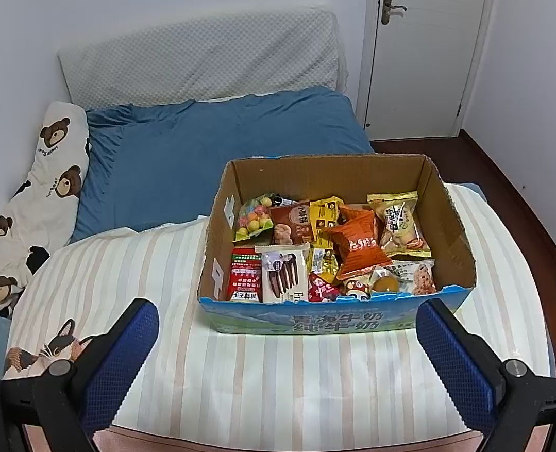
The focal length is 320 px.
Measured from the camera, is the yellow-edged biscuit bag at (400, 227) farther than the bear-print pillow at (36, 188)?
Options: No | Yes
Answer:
No
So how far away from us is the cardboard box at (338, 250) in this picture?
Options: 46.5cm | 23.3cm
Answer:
46.5cm
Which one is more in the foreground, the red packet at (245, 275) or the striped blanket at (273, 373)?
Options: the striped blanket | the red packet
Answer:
the striped blanket
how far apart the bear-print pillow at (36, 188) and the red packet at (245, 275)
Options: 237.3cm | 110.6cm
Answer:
110.6cm
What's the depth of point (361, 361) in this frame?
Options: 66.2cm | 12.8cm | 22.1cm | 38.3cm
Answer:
38.3cm
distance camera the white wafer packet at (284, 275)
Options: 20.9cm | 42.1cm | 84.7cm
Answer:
42.1cm
